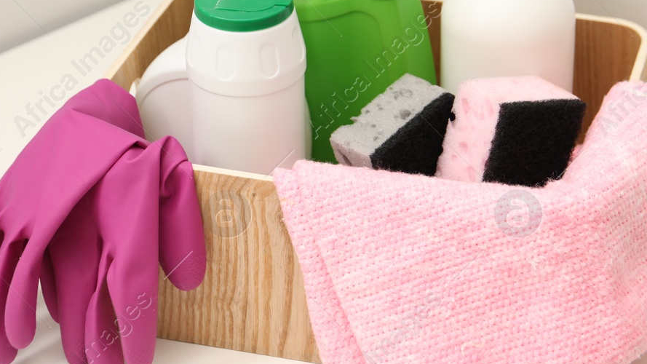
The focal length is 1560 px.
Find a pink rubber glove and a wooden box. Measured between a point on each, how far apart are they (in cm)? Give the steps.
Pink rubber glove: pixel (46, 210), depth ≈ 92.5 cm
Wooden box: pixel (256, 221), depth ≈ 92.9 cm
Gap in the image plane ≈ 12.4 cm
Depth gap = 92.9 - 92.5 = 0.4 cm
Straight-line distance = sqrt(gap in the image plane^2 + depth gap^2) = sqrt(12.4^2 + 0.4^2) = 12.4 cm
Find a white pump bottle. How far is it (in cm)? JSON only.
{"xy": [509, 8], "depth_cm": 101.8}
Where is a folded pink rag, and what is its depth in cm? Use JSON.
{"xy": [506, 268], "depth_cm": 90.0}
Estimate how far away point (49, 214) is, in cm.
92.1
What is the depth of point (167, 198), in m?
0.93
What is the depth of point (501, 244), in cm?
89.9
